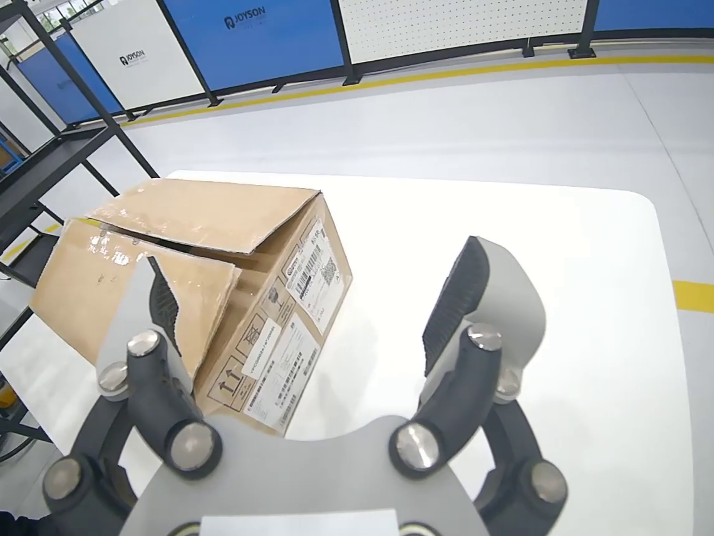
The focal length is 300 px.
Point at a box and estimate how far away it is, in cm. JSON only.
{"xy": [271, 317], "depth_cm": 27.2}
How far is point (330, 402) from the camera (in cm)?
32.5
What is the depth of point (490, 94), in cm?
173.8
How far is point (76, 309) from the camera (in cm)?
30.0
